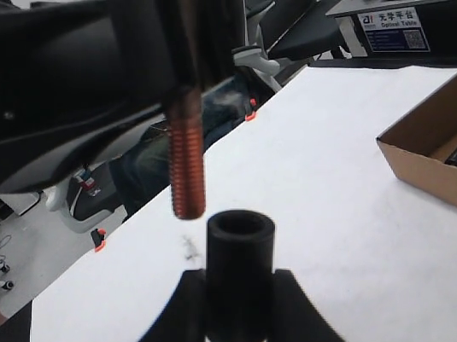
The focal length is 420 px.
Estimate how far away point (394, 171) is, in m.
0.39
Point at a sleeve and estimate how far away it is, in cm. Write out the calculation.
Location: (240, 257)
Edges: (205, 279), (271, 281)
Apparent size = sqrt((271 - 205)^2 + (281 - 279)^2) = 66 px
True size: about 1.7 cm
Distance from the camera = focal length * true size / apparent size = 420 * 1.7 / 66 = 10.8 cm
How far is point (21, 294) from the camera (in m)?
2.56
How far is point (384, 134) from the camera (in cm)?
37.7
